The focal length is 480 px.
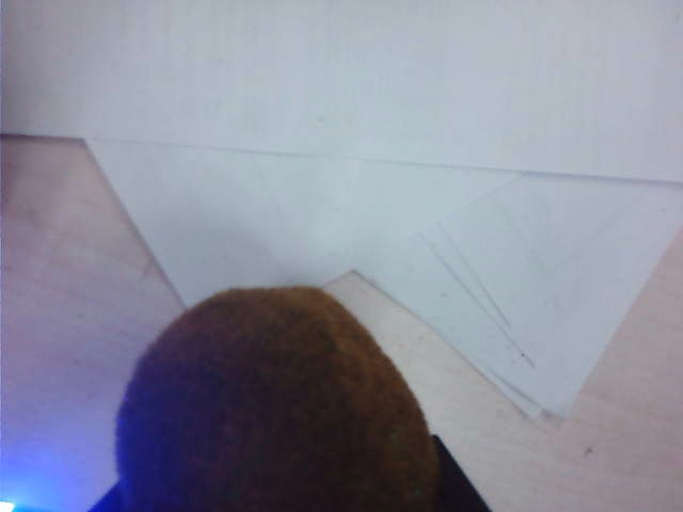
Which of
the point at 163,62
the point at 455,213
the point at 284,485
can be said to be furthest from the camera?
the point at 455,213

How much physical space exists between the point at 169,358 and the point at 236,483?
26mm

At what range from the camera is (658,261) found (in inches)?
6.50

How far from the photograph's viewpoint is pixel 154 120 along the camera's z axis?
122 mm

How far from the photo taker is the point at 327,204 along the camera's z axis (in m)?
0.135

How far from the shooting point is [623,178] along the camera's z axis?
158mm

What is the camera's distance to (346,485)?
70 millimetres

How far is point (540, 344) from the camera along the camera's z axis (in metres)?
0.156

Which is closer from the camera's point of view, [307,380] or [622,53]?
[307,380]

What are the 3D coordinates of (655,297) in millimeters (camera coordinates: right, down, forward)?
(105, 15, 166)

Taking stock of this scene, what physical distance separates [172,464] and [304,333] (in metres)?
0.029

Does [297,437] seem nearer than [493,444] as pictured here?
Yes

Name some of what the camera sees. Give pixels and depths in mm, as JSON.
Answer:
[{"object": "kiwi", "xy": [279, 410], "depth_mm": 75}]

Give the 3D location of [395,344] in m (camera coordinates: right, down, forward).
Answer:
(0.014, 0.026, 0.143)

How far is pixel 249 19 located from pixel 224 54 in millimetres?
11

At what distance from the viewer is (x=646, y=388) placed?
0.556 feet

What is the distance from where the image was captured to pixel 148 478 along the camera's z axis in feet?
0.266

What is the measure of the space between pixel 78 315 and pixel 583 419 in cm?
15.6
